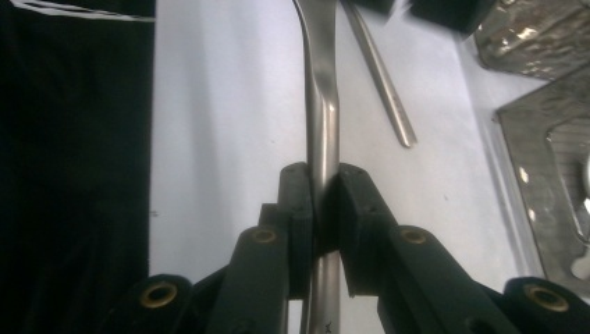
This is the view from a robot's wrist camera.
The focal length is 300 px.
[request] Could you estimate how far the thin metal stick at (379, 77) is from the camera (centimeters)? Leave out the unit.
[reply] 22.0
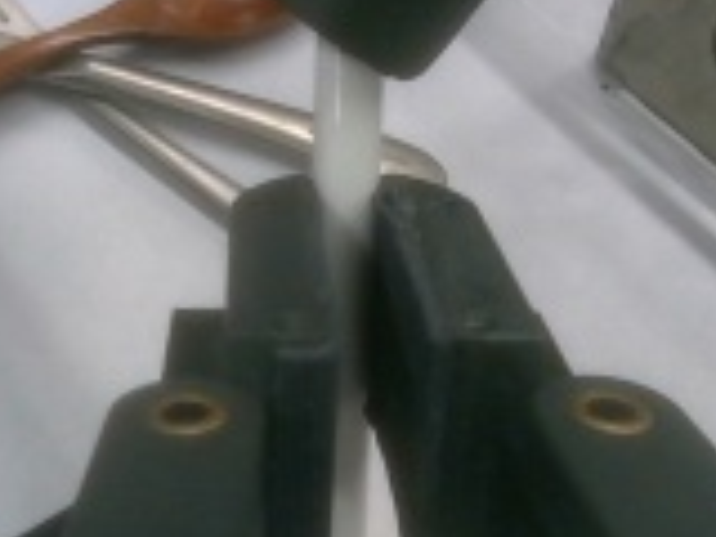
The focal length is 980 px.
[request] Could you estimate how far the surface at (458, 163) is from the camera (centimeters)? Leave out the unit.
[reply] 26.9
